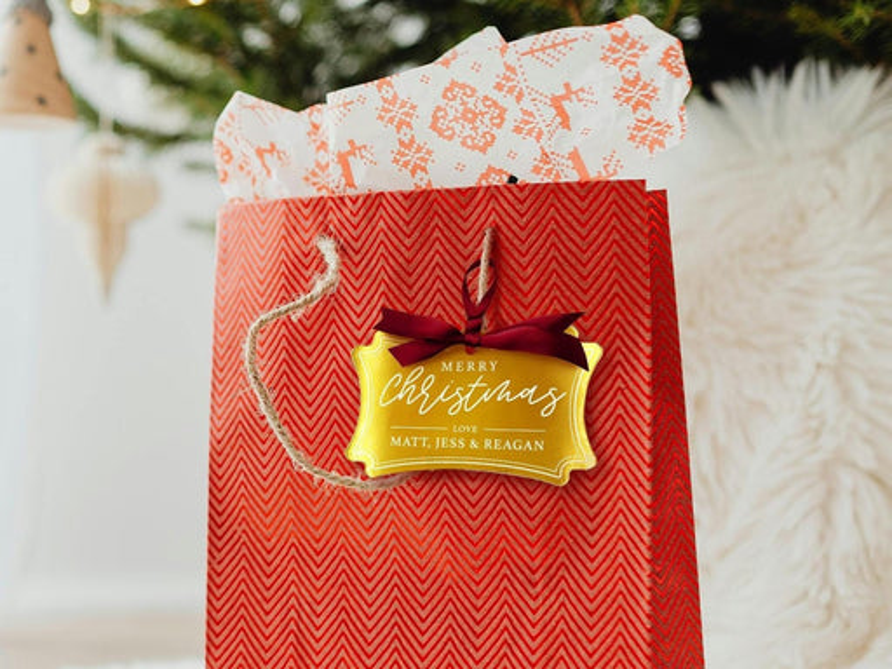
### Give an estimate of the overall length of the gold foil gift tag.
8.9 cm.

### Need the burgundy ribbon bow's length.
8.3 cm.

